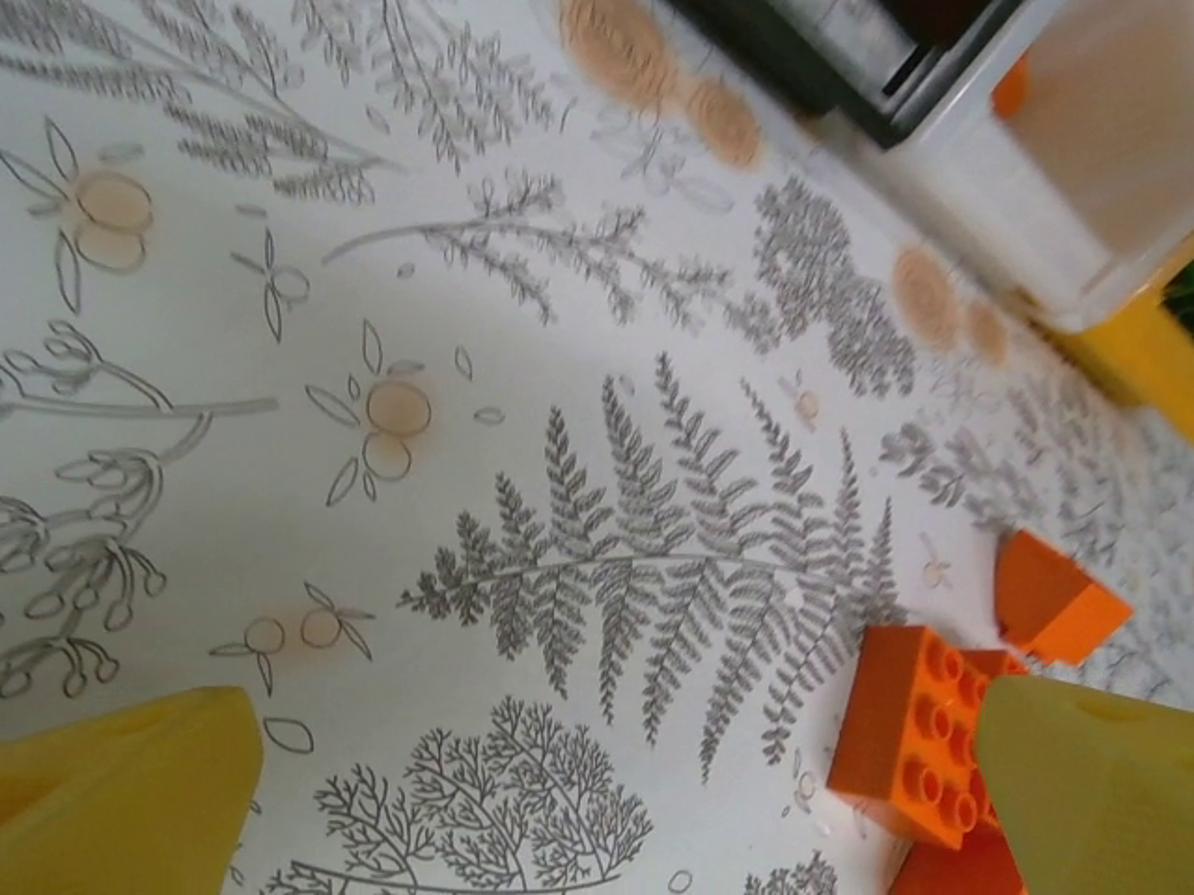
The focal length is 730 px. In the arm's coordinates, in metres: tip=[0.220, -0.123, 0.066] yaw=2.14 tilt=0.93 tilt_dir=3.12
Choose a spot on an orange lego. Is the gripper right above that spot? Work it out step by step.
Orange lego: at (916, 729)
Spot straight below the gripper: (443, 699)
Gap right in the picture ~ 0.121 m
Gap up in the picture ~ -0.012 m
Picture right, in the arm's axes = (cos(yaw), sin(yaw)) = (cos(2.14), sin(2.14)) = (-0.539, 0.842)
Picture up, in the arm's axes = (-sin(yaw), cos(yaw)) = (-0.842, -0.539)
Move = gap right * picture right + gap up * picture up = 0.121 * (-0.539, 0.842) + (-0.012) * (-0.842, -0.539) = (-0.055, 0.108) m
New position = tip + move = (0.220, -0.123) + (-0.055, 0.108) = (0.165, -0.015) m
Length of the move = sqrt((-0.055)**2 + 0.108**2) = 0.121 m
Lined up (within 0.02 m)? 0.121 >= 0.02, so no
